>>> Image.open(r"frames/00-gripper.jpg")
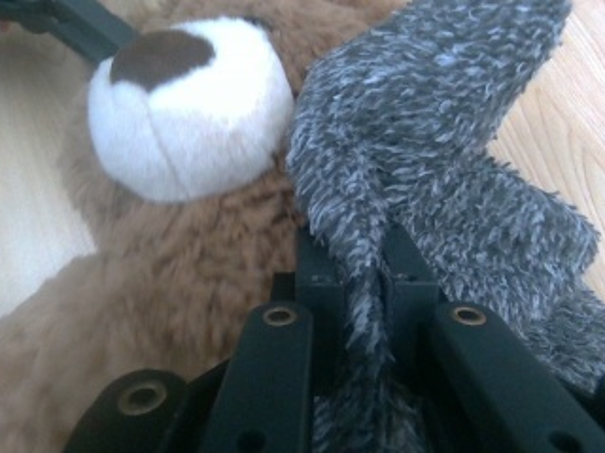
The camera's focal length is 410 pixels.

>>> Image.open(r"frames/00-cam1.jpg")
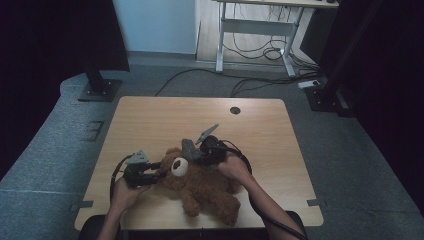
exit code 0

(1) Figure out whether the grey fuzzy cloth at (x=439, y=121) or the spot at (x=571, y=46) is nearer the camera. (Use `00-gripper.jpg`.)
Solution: grey fuzzy cloth at (x=439, y=121)
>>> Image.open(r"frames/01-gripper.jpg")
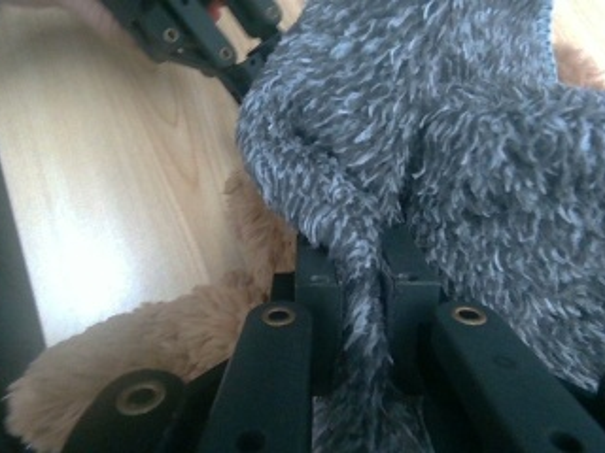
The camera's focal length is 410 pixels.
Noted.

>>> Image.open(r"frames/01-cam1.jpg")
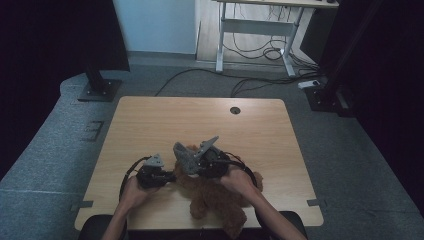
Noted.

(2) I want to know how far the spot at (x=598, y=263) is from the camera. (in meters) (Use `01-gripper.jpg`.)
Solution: 0.10
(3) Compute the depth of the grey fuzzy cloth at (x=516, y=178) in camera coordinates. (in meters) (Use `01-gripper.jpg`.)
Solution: 0.10
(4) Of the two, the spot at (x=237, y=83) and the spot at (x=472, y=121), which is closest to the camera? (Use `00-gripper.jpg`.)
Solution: spot at (x=472, y=121)
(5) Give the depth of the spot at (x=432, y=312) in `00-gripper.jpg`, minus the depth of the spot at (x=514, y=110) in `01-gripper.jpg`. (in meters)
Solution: -0.02
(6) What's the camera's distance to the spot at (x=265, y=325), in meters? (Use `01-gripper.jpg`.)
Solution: 0.07
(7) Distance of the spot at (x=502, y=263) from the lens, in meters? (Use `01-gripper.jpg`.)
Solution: 0.10
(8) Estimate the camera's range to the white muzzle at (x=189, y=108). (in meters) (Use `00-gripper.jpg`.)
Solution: 0.13
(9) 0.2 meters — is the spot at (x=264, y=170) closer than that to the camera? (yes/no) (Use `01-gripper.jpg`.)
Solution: Yes.
